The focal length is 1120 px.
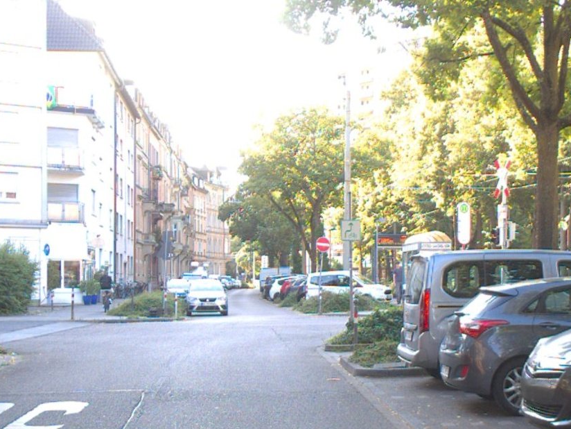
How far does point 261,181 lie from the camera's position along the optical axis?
219ft

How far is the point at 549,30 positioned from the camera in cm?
1900

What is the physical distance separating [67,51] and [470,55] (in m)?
50.9

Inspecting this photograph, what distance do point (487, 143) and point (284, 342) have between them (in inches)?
1538

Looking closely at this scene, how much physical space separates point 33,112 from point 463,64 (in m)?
39.6

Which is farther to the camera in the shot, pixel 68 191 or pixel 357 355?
pixel 68 191

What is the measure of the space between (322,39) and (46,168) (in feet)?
133

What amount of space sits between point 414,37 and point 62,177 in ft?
144

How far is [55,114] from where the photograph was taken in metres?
62.4

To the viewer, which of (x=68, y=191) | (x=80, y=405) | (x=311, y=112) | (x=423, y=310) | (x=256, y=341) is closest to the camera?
(x=80, y=405)

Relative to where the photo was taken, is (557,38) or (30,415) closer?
(30,415)

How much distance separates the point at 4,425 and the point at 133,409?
1690mm

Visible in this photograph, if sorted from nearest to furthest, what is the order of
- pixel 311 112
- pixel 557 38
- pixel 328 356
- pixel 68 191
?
pixel 557 38
pixel 328 356
pixel 68 191
pixel 311 112

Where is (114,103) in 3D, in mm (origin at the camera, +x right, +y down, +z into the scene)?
(-12129, -7485, 79707)

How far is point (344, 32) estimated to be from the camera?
19548 millimetres

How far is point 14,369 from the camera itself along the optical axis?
18.6m

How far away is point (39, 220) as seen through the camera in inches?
2268

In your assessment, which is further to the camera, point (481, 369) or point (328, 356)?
point (328, 356)

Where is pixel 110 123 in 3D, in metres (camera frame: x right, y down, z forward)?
(-11.96, -5.91, 76.74)

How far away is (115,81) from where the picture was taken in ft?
256

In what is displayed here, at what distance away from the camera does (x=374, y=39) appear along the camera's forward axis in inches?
768

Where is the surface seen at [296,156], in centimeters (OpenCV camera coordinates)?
(66, -323, 6616)

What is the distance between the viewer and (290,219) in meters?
78.3
